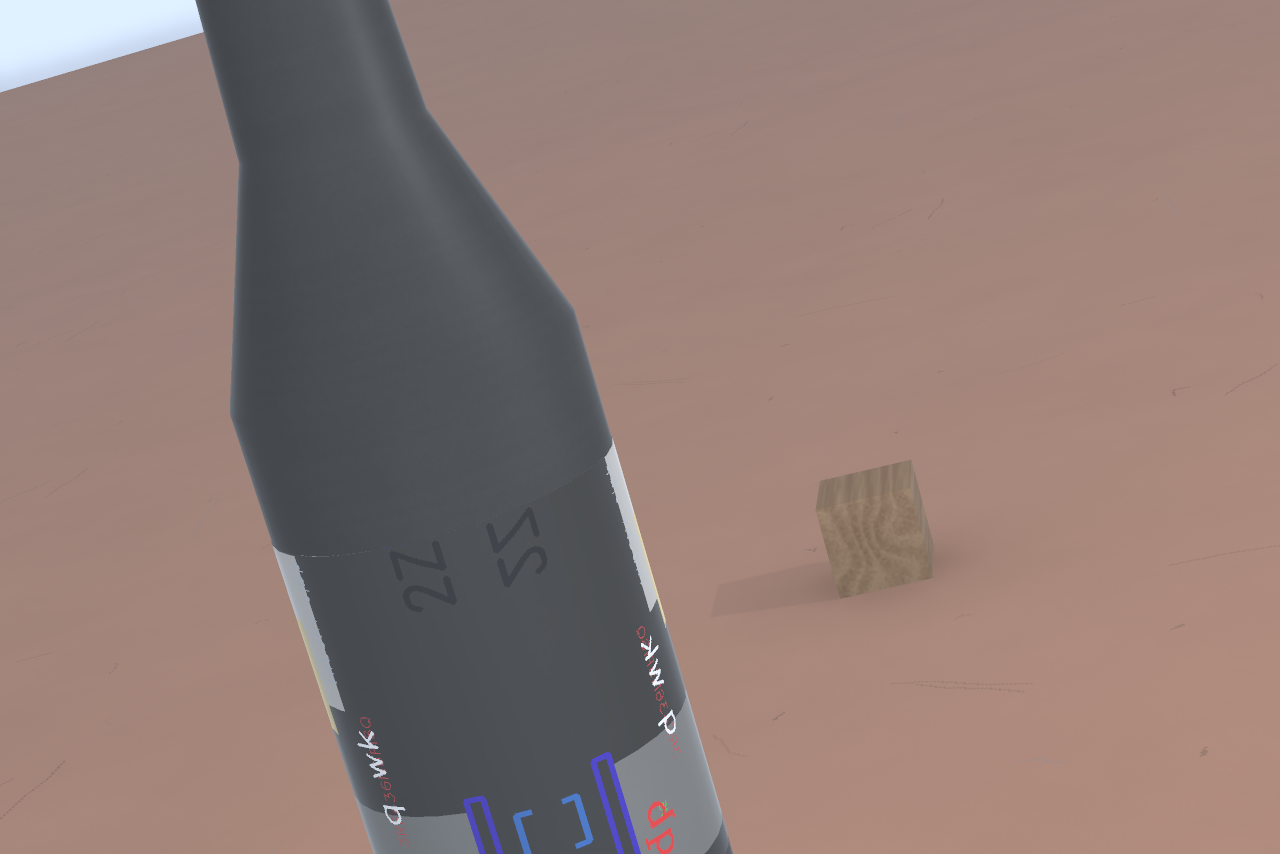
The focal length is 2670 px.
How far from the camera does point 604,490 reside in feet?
1.45

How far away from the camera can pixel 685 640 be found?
70.0 centimetres

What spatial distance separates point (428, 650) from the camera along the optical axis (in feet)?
1.41

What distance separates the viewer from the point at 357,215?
42.1cm

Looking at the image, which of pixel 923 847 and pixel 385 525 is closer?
pixel 385 525

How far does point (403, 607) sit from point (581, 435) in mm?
40

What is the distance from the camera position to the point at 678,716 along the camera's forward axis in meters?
0.45

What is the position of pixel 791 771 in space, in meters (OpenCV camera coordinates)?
(0.034, 0.077, 0.596)

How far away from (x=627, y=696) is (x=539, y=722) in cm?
1.7

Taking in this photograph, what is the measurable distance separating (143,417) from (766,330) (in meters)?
0.32

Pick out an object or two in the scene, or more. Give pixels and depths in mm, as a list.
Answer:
- cube [875,529]: 692 mm

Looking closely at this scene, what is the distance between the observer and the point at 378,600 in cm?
42.9

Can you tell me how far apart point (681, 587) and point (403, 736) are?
0.31m

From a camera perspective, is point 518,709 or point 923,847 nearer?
point 518,709

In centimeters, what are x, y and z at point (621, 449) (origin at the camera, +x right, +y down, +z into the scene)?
(-0.6, 0.8, 90.6)

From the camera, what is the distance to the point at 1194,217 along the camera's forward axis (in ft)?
3.28

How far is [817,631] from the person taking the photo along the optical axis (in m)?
0.68
